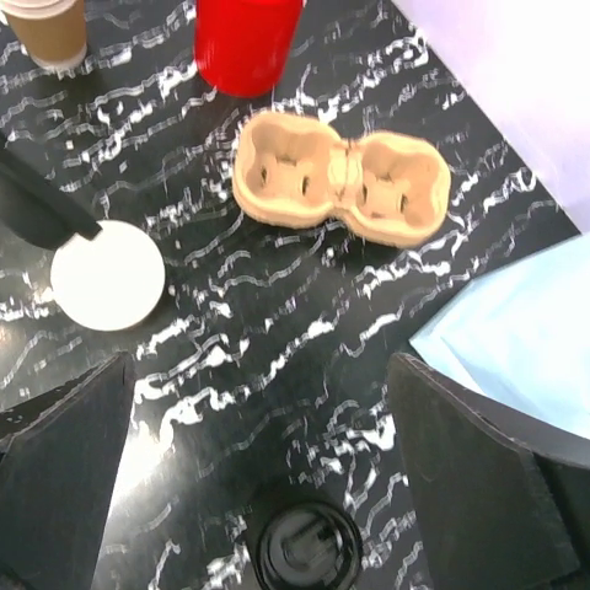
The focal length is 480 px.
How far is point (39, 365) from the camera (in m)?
0.45
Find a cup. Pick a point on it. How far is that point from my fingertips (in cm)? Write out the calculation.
Where the fingertips would meet: at (259, 363), depth ≈ 14.9 cm
Cup: at (242, 36), depth ≈ 46.1 cm
Forward = object depth − fingertip depth = 46.1 − 14.9 = 31.2 cm
Right of the fingertips ≈ -2.0 cm
Down from the fingertips ≈ -27.4 cm
Total distance = √(forward² + right² + down²) = √(31.2² + (-2.0)² + (-27.4)²) = 41.6 cm
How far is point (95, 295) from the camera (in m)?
0.38
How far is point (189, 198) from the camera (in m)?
0.51
